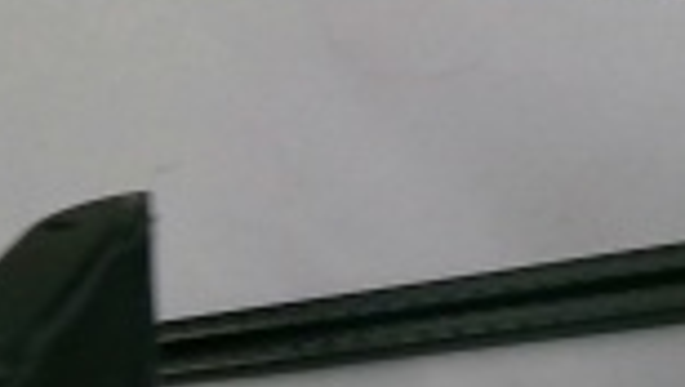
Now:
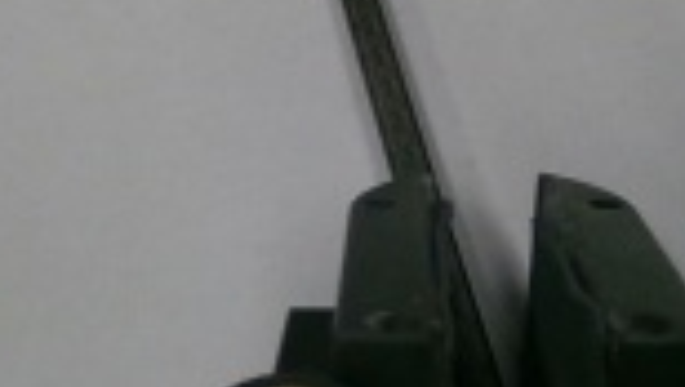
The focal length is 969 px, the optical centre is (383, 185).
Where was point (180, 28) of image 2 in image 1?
out of view
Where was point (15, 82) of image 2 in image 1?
out of view
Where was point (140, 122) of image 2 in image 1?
out of view
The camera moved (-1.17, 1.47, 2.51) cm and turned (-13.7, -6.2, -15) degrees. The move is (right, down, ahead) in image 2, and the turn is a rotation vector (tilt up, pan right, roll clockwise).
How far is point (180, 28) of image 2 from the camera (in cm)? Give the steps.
Match in image 1: out of view, so can't triangulate
Depth by eye ≈ 13.0 cm
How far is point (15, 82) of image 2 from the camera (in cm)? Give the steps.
Match in image 1: out of view, so can't triangulate
Depth by eye ≈ 12.9 cm
